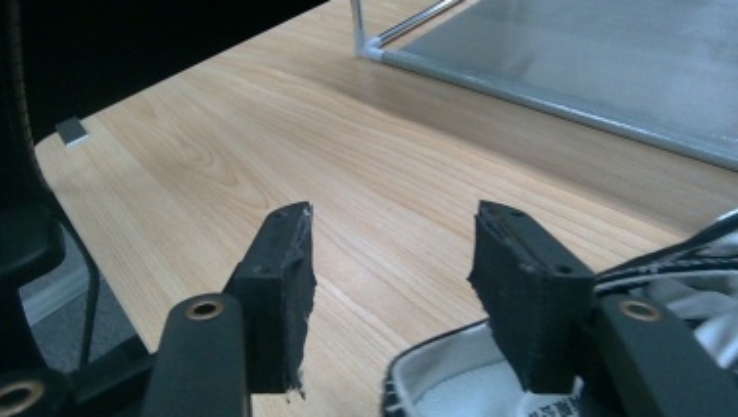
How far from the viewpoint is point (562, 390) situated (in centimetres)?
7.7

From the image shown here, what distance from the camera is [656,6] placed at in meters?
0.386

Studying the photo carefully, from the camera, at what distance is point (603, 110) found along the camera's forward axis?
288 mm

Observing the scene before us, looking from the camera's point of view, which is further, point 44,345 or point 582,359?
point 44,345

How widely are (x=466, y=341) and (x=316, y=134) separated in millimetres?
249

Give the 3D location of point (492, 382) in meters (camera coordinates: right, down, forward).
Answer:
(0.043, 0.062, 0.151)

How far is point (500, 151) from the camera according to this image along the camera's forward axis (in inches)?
11.07

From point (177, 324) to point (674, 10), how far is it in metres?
0.468

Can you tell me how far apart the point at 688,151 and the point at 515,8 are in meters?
0.246

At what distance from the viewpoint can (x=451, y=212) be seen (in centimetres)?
24.9

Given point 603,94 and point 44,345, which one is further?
point 44,345

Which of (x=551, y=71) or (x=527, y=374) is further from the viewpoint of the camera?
(x=551, y=71)

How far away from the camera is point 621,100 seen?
29.7 cm

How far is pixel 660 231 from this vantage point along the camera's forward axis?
218mm

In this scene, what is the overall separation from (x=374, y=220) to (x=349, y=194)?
2.9cm

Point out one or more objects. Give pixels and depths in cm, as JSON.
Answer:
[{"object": "matching sneaker", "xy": [453, 408], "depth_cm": 14.5}]

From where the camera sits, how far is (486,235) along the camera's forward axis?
0.094 m

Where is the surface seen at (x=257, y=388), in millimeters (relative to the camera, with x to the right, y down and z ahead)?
(-20, 32, 76)
